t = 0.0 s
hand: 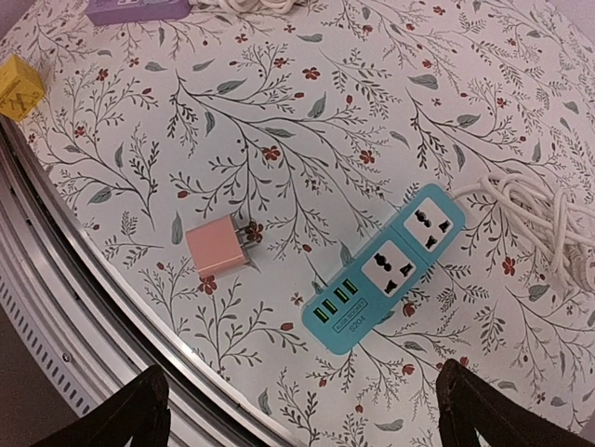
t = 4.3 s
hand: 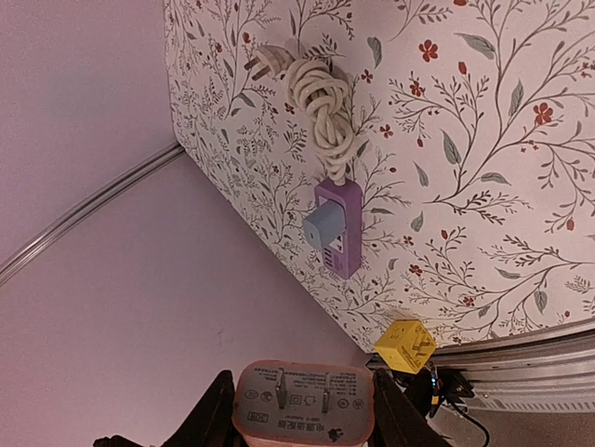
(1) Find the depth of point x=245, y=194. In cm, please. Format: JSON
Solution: {"value_cm": 62.9}
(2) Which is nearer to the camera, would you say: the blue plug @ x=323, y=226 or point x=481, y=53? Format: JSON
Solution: {"value": "point x=481, y=53"}
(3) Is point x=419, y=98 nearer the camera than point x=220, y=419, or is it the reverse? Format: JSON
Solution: {"value": "point x=220, y=419"}
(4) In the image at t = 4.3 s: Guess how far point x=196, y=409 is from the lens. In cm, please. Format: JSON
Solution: {"value_cm": 6.9}
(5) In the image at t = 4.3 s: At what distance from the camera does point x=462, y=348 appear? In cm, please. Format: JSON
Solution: {"value_cm": 38.5}
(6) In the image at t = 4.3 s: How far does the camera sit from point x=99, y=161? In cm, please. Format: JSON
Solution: {"value_cm": 61.4}
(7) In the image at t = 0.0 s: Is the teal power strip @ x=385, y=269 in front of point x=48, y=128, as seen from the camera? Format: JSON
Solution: {"value": true}
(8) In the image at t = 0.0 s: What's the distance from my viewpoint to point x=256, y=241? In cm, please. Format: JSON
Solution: {"value_cm": 27.7}
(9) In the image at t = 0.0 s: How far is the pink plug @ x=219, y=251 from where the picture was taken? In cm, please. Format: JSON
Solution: {"value_cm": 24.9}
